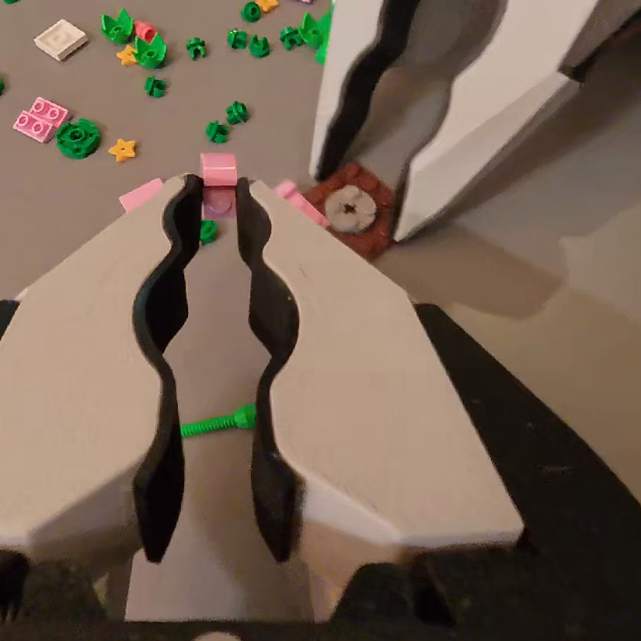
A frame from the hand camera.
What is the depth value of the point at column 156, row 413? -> around 7.7 centimetres
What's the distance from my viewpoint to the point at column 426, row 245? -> around 20.3 centimetres
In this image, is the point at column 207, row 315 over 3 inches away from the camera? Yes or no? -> yes
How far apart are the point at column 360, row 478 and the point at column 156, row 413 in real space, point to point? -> around 2.5 centimetres
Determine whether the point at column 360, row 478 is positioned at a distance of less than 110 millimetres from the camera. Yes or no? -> yes
